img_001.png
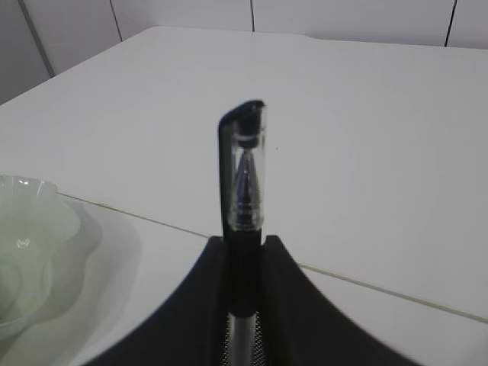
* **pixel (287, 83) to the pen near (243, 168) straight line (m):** 0.56
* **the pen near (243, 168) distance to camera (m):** 0.10
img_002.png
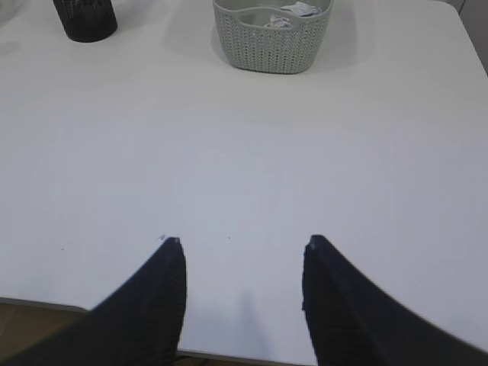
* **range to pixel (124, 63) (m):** 0.55
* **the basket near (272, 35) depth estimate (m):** 0.47
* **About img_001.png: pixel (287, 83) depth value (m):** 0.64
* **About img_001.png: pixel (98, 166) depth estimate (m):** 0.49
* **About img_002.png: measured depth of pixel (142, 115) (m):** 0.48
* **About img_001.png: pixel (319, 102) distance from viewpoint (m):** 0.57
